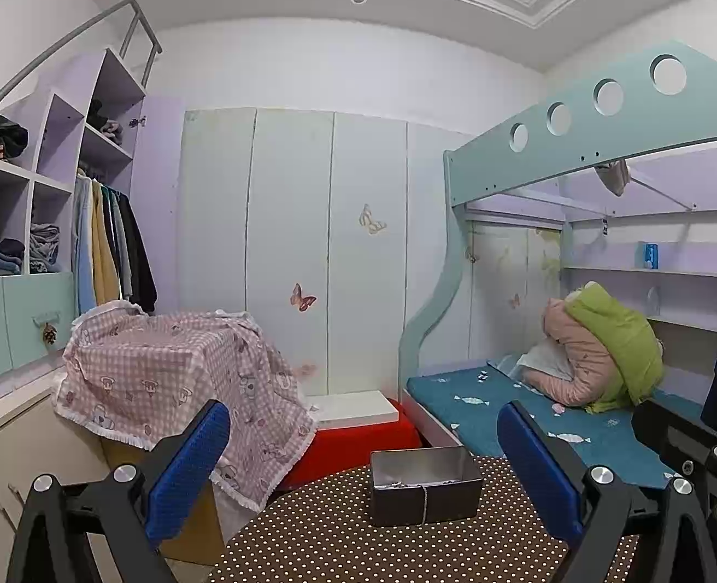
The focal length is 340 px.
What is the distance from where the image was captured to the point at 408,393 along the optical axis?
1.63m

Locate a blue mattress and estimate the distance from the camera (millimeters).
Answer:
(555, 415), 1161 millimeters

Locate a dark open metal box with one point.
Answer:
[424,487]

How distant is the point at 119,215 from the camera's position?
3.607 ft

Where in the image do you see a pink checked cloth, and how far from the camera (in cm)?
(171,372), 77.6 cm

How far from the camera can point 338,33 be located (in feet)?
5.06

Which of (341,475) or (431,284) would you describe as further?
(431,284)

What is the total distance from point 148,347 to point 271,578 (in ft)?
2.46

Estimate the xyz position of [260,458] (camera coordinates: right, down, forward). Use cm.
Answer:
(-37.7, 62.9, 112.5)

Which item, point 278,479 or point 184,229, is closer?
point 278,479

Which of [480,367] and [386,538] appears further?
[480,367]

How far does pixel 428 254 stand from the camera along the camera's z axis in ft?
5.69

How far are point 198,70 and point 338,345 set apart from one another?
5.534 ft

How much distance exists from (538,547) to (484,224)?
174.4 centimetres

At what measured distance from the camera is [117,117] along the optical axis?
121.7 centimetres

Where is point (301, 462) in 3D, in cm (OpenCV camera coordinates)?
(-24.2, 72.1, 127.2)

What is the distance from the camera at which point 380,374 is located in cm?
172.1

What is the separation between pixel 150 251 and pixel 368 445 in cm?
132.4

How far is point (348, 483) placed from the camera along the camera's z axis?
1.503ft

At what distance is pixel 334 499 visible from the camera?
1.368 feet
